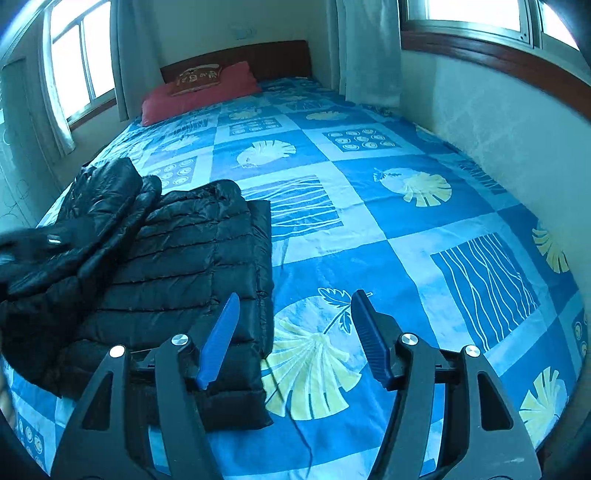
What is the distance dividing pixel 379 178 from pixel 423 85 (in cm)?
43.9

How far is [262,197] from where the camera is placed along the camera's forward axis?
0.37 meters

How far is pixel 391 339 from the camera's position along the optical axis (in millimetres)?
73

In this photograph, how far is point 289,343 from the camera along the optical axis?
207 millimetres

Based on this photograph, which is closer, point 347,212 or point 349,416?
point 349,416

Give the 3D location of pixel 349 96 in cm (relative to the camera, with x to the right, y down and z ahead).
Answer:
(18.4, -48.3, 65.5)

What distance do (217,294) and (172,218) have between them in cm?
15.2

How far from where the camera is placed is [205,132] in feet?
2.28

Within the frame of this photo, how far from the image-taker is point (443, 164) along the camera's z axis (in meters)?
0.41

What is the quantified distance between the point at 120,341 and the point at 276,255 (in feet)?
0.70

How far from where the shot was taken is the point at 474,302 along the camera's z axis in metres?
0.20

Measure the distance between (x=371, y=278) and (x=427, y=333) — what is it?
0.300 ft

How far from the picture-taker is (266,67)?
137.0 centimetres

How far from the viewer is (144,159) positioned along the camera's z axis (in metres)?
0.61

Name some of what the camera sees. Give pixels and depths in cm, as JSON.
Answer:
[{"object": "folded black jacket", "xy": [177, 281], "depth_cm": 21.7}, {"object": "bed", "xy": [406, 229], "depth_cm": 29.3}]

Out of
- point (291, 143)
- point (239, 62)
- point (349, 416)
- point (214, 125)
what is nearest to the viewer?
point (349, 416)

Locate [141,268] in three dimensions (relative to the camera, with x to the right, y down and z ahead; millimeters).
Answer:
(-187, 36, 229)

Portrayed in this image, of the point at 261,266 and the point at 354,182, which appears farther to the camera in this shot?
the point at 354,182
